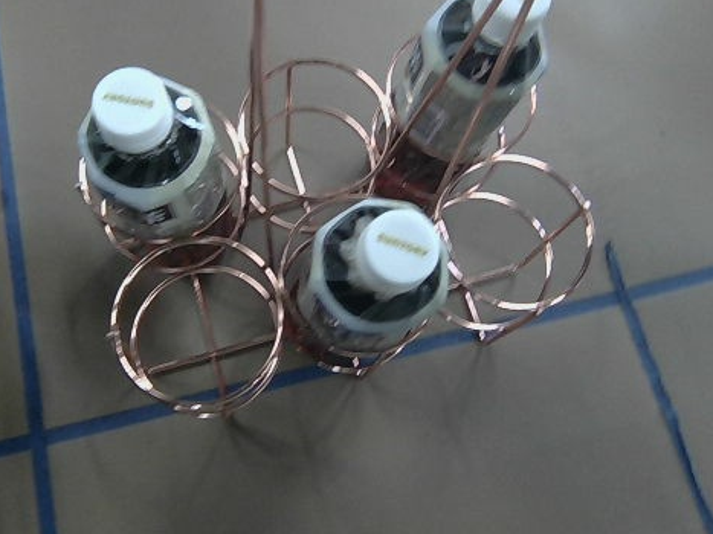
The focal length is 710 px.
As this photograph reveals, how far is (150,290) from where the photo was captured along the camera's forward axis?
0.477 m

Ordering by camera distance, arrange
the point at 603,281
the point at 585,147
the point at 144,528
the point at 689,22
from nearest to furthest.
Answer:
1. the point at 144,528
2. the point at 603,281
3. the point at 585,147
4. the point at 689,22

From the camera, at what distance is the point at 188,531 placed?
41.5 centimetres

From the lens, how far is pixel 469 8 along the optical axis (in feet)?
1.208

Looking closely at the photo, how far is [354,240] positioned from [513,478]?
20.8cm

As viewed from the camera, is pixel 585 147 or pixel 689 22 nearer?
pixel 585 147

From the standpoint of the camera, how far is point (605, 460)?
471 millimetres

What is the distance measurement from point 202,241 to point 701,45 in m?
0.499

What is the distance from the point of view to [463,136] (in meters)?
0.393

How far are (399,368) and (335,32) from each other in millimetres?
305

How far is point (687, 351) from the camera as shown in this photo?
51.4 cm

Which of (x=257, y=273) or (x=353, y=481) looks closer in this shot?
(x=353, y=481)

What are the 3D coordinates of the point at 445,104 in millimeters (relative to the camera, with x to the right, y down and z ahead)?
(47, -87, 379)

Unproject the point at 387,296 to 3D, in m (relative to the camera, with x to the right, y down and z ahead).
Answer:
(0.015, 0.014, 0.345)

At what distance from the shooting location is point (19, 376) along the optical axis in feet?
1.444

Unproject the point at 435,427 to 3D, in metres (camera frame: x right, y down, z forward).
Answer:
(0.050, 0.103, 0.464)

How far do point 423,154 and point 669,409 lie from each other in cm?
24.1

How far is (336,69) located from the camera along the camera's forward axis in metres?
0.592

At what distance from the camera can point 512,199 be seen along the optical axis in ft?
1.819

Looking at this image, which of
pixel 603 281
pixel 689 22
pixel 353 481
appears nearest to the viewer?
pixel 353 481

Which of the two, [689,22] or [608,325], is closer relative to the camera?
[608,325]

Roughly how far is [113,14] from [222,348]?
318 mm

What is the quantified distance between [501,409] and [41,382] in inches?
11.62
